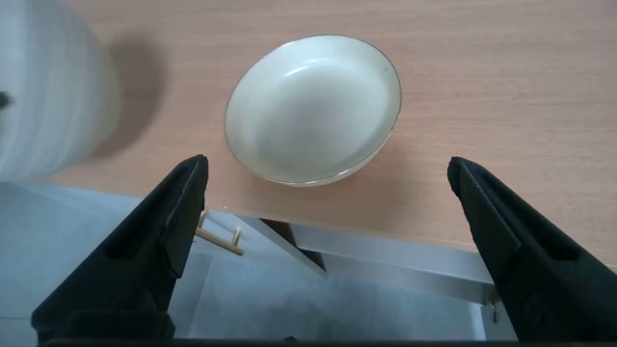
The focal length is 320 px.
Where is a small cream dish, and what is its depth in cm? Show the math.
Position in the image: (313, 109)
Edges: (252, 171), (376, 48)
Span in the image = sqrt((376 - 252)**2 + (171 - 48)**2) = 175 px
Physical span ~ 13.2 cm
Depth = focal length * physical span / span in the image = 320 * 13.2 / 175 = 24.1 cm
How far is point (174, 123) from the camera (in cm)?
28.8
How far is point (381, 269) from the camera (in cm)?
78.1
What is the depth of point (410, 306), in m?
0.863
